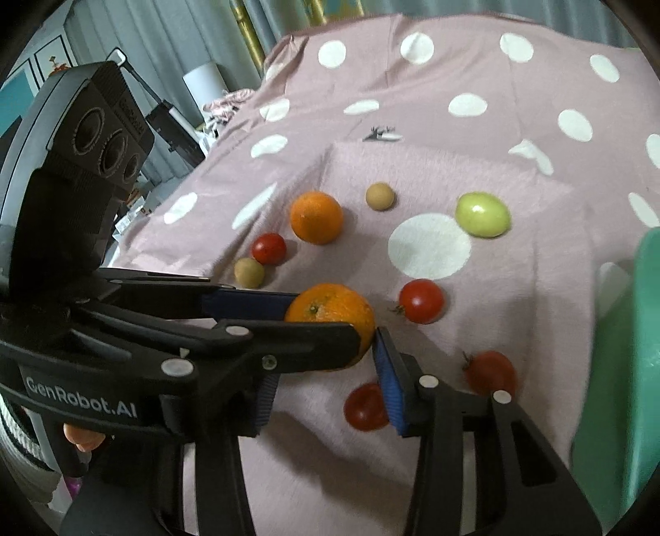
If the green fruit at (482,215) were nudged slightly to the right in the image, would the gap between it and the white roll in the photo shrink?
no
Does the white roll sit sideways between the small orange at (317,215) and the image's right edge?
no
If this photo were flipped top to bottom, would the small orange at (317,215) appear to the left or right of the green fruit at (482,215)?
left
